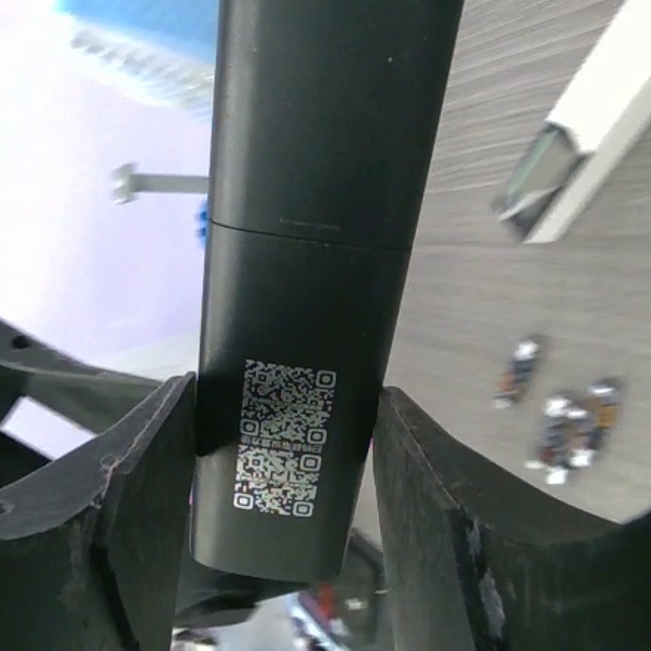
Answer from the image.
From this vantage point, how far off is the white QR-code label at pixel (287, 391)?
Its depth is about 13.2 cm.
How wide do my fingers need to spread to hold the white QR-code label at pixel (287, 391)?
Around 1.8 cm, I'd say.
